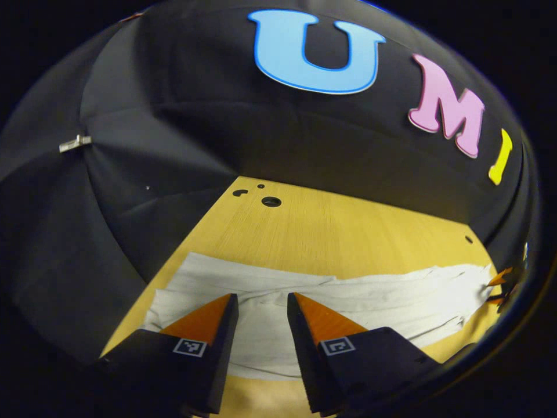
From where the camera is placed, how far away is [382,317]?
21.5 cm

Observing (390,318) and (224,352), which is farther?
(390,318)

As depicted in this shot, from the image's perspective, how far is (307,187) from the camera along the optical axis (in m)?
0.65

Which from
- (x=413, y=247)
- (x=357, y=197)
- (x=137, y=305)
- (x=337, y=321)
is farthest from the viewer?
(x=357, y=197)

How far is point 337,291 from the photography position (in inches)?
10.63

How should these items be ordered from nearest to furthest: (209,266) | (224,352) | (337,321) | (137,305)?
(224,352) → (337,321) → (137,305) → (209,266)

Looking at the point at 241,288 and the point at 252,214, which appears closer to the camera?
the point at 241,288

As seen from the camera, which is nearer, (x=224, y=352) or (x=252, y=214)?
(x=224, y=352)

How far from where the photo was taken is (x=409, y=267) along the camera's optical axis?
0.34 meters

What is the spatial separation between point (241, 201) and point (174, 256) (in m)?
0.27

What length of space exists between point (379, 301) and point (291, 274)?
6.68 inches

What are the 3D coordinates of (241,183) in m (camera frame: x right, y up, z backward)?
(-0.128, 0.100, -0.626)

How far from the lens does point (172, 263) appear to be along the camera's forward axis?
27.5 cm

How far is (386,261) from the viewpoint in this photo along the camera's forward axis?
0.36 metres

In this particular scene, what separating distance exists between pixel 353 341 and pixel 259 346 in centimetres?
17.1

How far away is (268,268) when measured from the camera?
12.21 inches

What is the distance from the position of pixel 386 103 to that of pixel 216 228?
0.53 meters

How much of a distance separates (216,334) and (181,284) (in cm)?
20.9

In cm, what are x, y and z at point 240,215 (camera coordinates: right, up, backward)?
(-9.4, -1.7, -45.4)

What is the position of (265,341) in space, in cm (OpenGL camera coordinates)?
(-1.1, -19.0, -17.8)

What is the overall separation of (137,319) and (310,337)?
0.825ft

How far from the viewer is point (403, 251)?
0.39 m

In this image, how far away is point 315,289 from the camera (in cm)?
27.2
